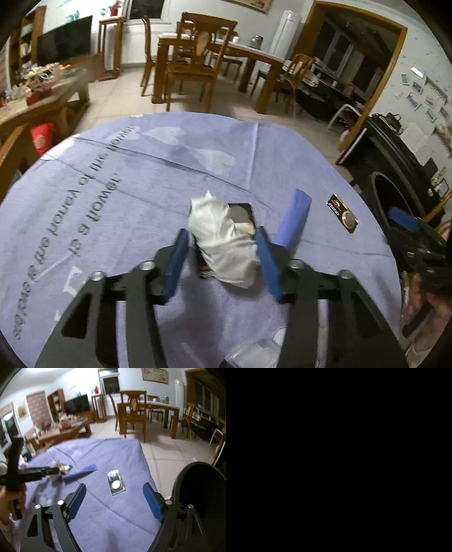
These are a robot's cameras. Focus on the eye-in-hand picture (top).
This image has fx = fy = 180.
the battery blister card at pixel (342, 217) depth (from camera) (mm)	191
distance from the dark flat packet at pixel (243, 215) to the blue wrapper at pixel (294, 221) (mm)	54
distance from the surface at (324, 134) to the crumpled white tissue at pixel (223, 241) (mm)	2873
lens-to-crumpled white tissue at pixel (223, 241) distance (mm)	107
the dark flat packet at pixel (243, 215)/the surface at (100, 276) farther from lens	dark flat packet at pixel (243, 215)
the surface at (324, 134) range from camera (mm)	2379
